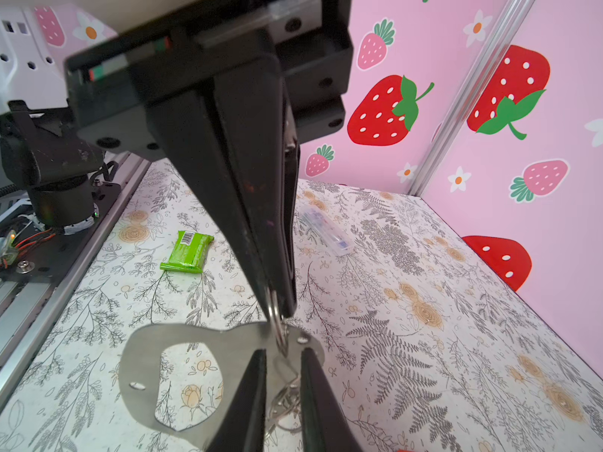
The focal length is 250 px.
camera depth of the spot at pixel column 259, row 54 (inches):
2.9
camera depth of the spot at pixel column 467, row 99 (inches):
26.2
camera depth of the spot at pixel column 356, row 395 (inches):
11.0
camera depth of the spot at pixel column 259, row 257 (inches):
3.5
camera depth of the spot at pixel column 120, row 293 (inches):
11.2
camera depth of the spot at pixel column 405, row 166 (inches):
30.4
